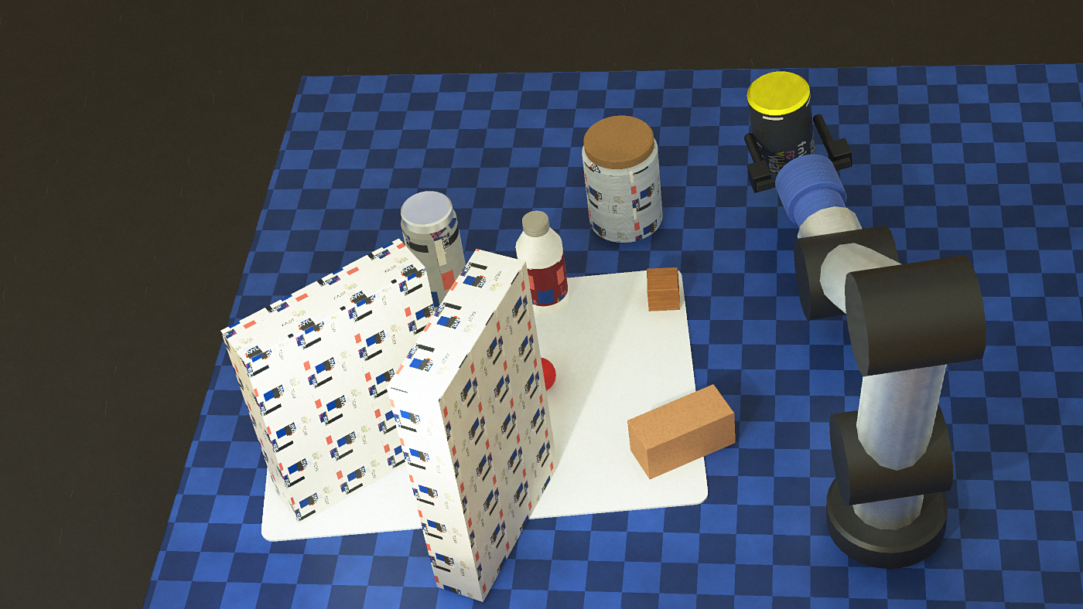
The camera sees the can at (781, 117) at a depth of 2.1 m.
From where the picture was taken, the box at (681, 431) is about 1.9 m away.
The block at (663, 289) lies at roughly 2.0 m from the camera.
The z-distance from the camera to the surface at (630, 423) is 1.9 m.
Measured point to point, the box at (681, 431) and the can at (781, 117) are 0.4 m apart.
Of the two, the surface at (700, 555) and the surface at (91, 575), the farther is the surface at (91, 575).
